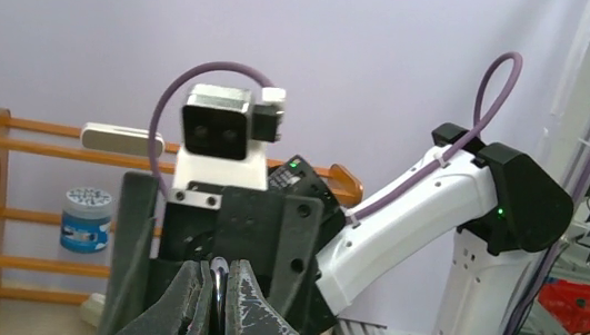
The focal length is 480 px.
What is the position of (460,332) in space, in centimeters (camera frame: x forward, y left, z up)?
(50.4, -17.0, -17.0)

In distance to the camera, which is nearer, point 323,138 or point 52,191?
point 52,191

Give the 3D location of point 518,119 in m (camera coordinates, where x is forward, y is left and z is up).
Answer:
(0.873, -0.384, 0.081)

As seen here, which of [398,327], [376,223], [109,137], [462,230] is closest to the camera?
[376,223]

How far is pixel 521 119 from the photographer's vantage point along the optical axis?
2.869 feet

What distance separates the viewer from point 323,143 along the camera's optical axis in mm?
807

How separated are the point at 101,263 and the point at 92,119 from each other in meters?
0.232

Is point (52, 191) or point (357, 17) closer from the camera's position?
point (52, 191)

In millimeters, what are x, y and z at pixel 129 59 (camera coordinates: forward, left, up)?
(705, 250, 162)

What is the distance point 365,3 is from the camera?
0.757m

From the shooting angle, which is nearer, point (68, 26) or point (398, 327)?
point (68, 26)

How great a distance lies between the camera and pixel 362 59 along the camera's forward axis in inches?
30.74

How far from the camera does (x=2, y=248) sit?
62.5 cm

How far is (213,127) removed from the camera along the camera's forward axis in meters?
0.283

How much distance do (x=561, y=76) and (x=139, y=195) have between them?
82.4 centimetres

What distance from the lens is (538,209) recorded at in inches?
17.38

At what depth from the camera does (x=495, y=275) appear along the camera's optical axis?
482 mm

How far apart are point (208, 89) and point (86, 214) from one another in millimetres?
381

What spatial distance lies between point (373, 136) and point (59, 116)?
1.668 feet

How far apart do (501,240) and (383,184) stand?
398 millimetres

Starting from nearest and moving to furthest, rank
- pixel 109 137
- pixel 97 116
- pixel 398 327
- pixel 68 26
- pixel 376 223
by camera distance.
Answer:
pixel 376 223
pixel 109 137
pixel 68 26
pixel 97 116
pixel 398 327

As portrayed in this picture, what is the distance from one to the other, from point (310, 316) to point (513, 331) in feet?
2.170

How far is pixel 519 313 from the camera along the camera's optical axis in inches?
35.09
